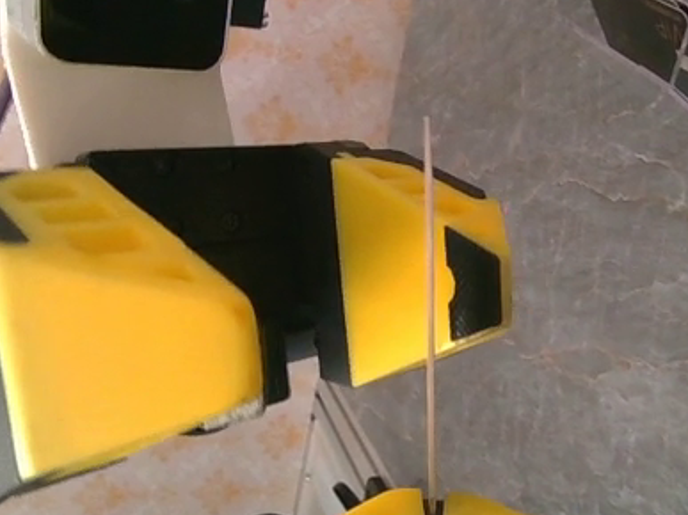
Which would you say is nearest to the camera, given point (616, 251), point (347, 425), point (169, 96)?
point (169, 96)

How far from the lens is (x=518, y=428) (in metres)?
0.40

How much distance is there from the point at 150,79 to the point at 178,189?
0.03 meters

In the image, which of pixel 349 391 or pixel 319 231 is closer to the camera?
pixel 319 231

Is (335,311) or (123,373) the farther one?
(335,311)

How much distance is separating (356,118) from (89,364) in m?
0.64

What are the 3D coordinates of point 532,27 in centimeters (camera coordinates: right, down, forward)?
(11.9, -14.6, 42.8)

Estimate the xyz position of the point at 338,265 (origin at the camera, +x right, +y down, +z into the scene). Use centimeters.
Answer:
(-0.1, 0.2, 17.7)

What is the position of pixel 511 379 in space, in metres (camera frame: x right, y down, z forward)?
(0.103, 0.075, 0.418)

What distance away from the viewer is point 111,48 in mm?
164

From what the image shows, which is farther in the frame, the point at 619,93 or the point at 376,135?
the point at 376,135

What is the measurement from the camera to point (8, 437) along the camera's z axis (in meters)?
0.10

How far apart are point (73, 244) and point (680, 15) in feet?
0.75

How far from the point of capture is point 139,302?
96 mm

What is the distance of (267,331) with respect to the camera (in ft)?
0.60

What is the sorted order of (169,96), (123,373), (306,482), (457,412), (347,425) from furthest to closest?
(306,482) > (347,425) > (457,412) > (169,96) > (123,373)

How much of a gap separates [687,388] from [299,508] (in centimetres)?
63.2

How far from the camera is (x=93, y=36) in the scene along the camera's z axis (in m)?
0.16

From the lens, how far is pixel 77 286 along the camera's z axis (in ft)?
0.32

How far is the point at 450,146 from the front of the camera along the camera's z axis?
1.742 feet

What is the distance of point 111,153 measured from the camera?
0.16 meters

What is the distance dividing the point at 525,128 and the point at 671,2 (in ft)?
0.61

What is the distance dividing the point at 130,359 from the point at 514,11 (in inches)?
16.66
